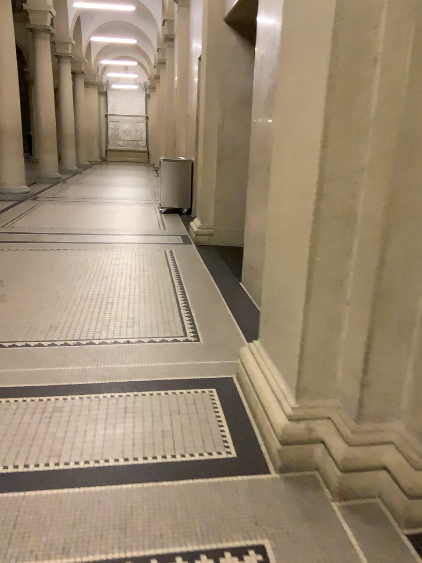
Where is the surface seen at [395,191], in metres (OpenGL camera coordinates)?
(0.62, 0.28, -1.54)

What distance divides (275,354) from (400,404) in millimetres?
617

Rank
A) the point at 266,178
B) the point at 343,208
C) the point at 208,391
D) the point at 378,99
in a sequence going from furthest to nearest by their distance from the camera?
the point at 266,178
the point at 208,391
the point at 343,208
the point at 378,99

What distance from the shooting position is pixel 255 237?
4176 mm

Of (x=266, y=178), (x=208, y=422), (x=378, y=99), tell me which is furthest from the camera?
(x=266, y=178)

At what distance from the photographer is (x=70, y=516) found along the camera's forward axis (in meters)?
1.64

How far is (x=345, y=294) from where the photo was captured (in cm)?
182

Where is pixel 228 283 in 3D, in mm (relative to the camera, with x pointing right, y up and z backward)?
(176, -80, -4430)

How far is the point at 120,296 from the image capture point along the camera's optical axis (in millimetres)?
3951

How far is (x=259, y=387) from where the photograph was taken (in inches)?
90.8

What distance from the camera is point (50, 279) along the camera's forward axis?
438cm

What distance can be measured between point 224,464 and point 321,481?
0.39 m

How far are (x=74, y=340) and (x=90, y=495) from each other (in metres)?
1.47

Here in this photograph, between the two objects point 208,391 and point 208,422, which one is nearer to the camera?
point 208,422

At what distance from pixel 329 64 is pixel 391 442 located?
4.58 ft

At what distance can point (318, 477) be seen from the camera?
186 cm

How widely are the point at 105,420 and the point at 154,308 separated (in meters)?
1.57

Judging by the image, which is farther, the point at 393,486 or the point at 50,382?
the point at 50,382

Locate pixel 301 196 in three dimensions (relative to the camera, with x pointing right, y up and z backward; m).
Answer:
(0.39, 0.35, -2.01)

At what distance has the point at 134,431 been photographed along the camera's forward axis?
2139mm

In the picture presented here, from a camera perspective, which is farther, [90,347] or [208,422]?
[90,347]

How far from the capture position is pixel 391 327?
168 centimetres

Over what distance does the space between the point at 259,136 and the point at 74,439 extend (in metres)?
2.97
